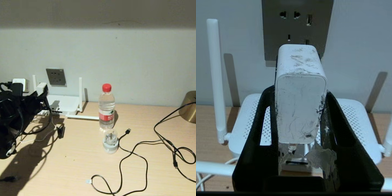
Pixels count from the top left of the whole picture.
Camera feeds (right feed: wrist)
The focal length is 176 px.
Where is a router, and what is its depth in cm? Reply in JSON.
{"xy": [352, 114], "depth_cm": 28.4}
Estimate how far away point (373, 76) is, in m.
0.311
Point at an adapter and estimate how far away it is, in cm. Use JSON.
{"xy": [298, 98], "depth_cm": 10.4}
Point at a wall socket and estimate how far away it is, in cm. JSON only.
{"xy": [298, 25], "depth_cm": 23.6}
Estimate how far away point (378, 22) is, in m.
0.255
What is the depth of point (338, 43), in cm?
27.4
